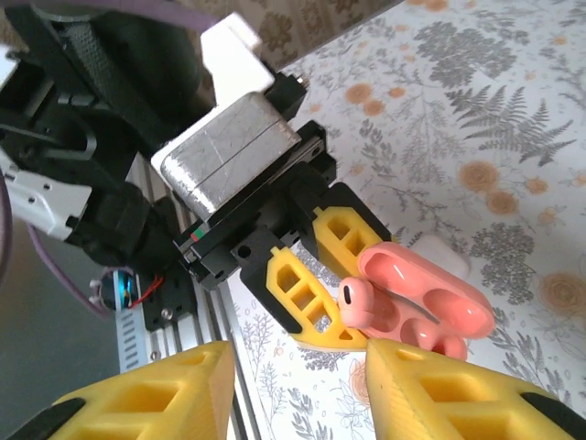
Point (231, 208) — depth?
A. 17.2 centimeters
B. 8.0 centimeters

A

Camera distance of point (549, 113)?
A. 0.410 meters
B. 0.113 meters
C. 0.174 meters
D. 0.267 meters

A

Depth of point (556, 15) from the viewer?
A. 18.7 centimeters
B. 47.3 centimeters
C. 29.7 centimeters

B

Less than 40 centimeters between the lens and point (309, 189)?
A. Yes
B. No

A

